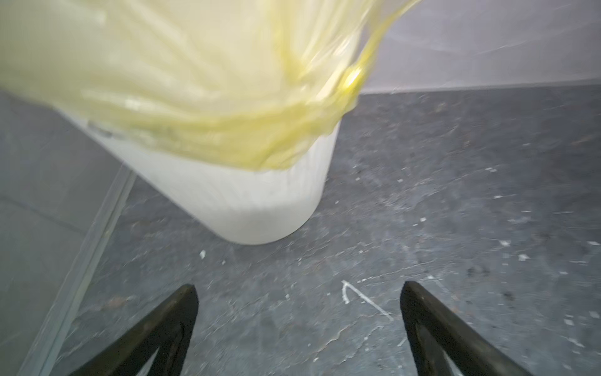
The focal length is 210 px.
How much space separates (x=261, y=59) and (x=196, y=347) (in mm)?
299

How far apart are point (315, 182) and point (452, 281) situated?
22.4 cm

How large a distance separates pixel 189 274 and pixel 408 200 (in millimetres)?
344

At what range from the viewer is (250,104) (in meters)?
0.101

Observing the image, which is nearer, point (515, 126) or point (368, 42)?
point (368, 42)

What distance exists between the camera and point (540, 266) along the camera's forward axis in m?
0.285

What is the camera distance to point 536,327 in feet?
0.818

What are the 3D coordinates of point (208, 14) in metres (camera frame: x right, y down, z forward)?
(-0.030, -0.050, 0.069)

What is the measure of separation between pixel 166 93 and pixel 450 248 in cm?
36.5

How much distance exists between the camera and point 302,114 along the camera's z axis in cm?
12.4

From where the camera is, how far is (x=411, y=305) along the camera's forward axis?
0.291 feet

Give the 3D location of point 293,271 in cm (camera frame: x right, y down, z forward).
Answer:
(-0.9, 11.9, 28.8)

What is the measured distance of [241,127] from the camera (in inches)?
4.29

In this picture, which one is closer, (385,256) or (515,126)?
(385,256)

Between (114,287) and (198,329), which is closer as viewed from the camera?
(198,329)

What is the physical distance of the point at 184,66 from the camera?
0.078 m

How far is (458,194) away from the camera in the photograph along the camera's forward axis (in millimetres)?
343

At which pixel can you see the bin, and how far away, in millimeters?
(260, 208), 207 millimeters
